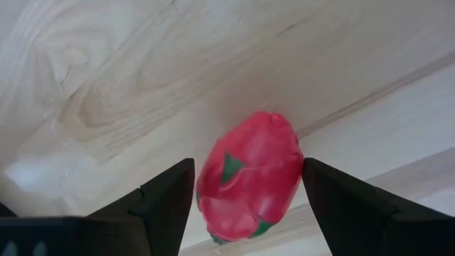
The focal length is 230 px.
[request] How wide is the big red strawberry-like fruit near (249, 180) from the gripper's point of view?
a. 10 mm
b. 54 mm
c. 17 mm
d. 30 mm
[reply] b.
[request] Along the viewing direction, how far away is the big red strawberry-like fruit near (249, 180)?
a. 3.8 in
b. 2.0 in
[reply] a.
